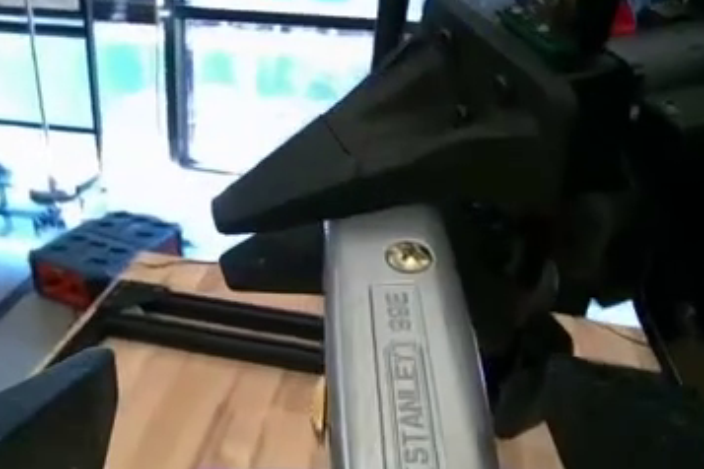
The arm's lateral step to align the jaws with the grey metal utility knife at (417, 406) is 15 millimetres to the right.
